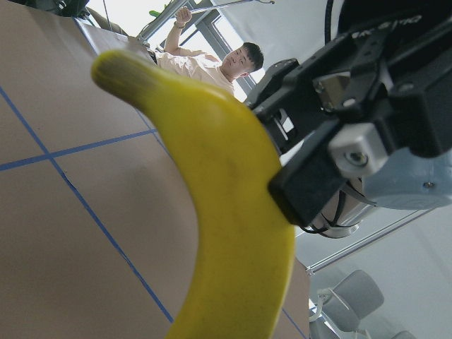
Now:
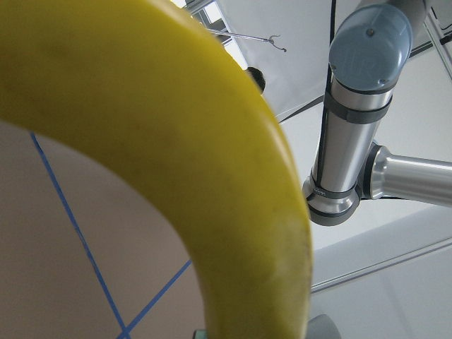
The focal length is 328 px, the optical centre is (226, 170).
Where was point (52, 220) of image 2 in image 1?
[98, 248]
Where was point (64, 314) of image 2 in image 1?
[128, 328]
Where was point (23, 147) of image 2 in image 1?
[58, 189]
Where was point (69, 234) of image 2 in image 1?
[115, 257]
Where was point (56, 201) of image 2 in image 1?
[97, 230]
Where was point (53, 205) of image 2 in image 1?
[95, 234]
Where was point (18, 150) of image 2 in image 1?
[54, 193]
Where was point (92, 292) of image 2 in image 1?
[146, 303]
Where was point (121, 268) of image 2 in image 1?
[166, 275]
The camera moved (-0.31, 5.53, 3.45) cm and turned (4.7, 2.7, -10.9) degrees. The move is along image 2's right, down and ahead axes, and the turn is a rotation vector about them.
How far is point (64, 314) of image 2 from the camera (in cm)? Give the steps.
Same point in image 1: (128, 328)
Lens distortion: small
Without the rotation = (128, 328) rotated by (-4.7, -2.7, 10.9) degrees = (74, 341)
Shift in y = 341 - 314 = 27 px
Pixels from centre = 341 - 170 = 171 px
Depth = (focal length * move down - pixels from centre * move ahead) / shift = (328 * 5.53 - 171 * 3.45) / 27 = (1813.84 - 589.95) / 27 = 1223.89 / 27 = 45.3 cm
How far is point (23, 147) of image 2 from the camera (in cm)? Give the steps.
Same point in image 1: (58, 189)
Lens distortion: small
Without the rotation = (58, 189) rotated by (-4.7, -2.7, 10.9) degrees = (34, 182)
Shift in y = 182 - 147 = 35 px
Pixels from centre = 182 - 170 = 12 px
Depth = (focal length * move down - pixels from centre * move ahead) / shift = (328 * 5.53 - 12 * 3.45) / 35 = (1813.84 - 41.4) / 35 = 1772.44 / 35 = 50.6 cm
